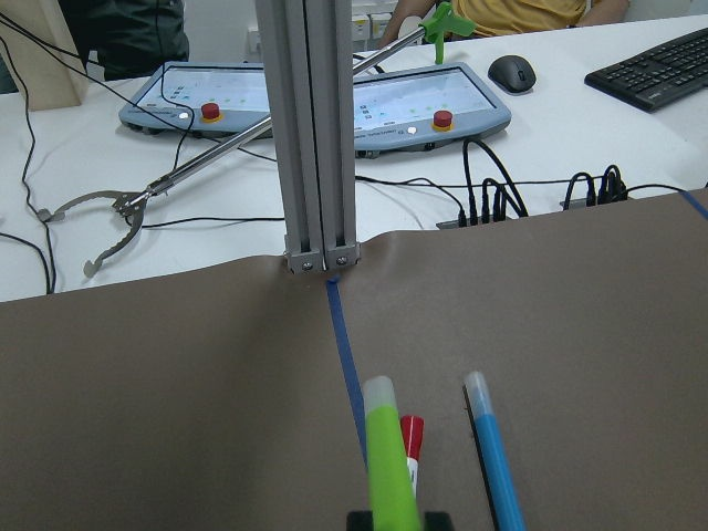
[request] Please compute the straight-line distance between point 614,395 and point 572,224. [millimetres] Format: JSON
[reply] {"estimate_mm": 201}
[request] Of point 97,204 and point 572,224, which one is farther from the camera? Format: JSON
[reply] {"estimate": "point 97,204"}
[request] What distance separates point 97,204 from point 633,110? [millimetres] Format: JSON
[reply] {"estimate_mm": 897}
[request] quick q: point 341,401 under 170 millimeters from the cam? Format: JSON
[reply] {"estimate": false}
